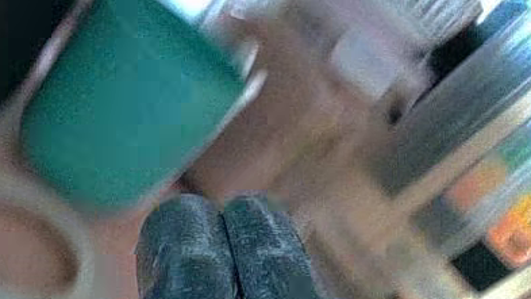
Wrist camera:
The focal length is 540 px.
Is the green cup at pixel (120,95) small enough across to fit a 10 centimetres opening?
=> yes
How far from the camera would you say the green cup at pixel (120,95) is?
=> 217 millimetres
